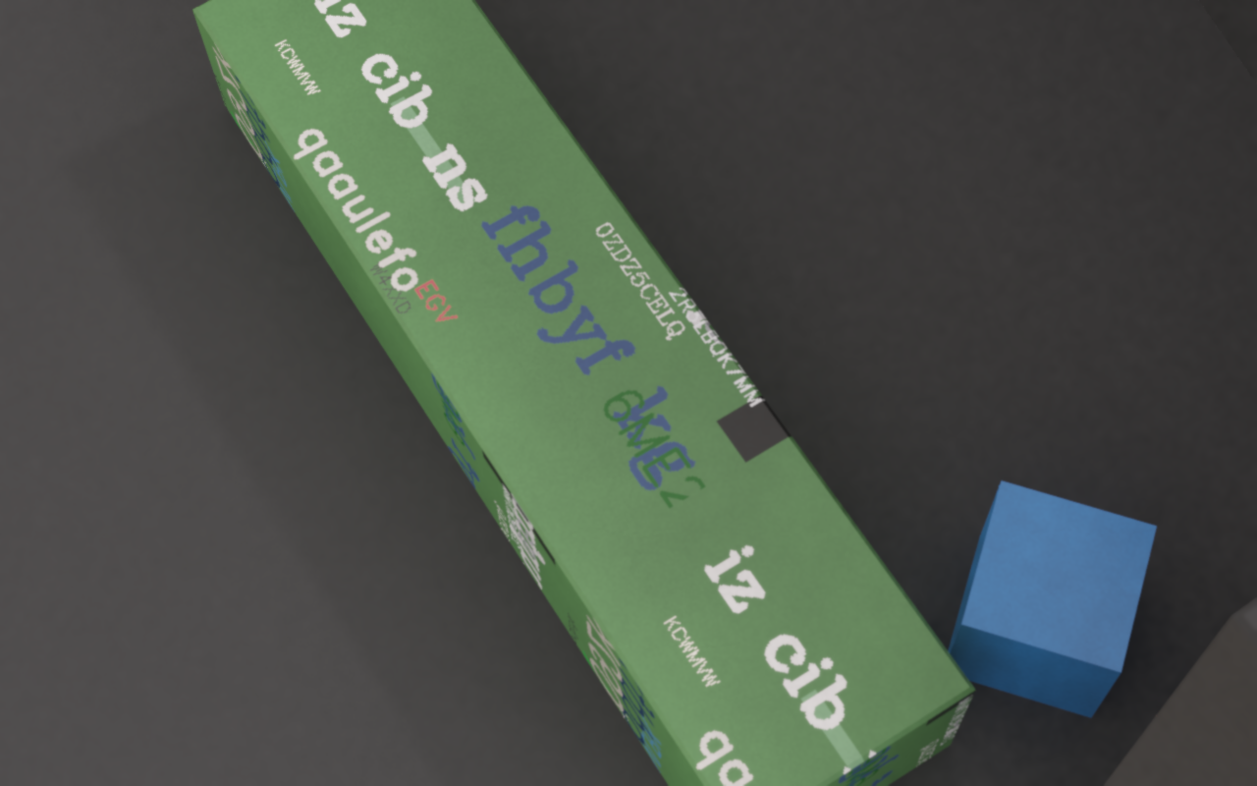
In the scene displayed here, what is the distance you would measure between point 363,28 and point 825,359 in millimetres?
114

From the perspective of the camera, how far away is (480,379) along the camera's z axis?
15.66 inches

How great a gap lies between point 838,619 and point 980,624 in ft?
0.090

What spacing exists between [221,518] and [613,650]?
0.094 m

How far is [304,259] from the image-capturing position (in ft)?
1.479

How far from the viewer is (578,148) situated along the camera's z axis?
41.8cm

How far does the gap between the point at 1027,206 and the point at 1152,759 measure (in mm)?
181

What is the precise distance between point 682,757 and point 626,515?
0.145 ft

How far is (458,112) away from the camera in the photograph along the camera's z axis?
42.1cm

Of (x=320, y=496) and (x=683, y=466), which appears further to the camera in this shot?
(x=320, y=496)

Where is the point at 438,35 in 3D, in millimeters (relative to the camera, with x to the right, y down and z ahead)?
(-38, -71, 429)

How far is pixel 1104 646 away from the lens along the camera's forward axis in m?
0.384

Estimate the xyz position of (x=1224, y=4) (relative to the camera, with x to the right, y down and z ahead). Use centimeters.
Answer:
(12.8, -8.3, 46.5)

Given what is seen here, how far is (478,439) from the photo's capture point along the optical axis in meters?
0.393

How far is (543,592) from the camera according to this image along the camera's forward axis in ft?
1.373

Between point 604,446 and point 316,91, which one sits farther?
point 316,91

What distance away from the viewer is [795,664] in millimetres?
375

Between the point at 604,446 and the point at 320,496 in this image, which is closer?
the point at 604,446

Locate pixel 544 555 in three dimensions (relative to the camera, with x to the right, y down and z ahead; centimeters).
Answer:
(-1.5, 2.9, 39.3)

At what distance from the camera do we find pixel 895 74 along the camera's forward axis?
0.468 metres

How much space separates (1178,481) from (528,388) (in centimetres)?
13.2
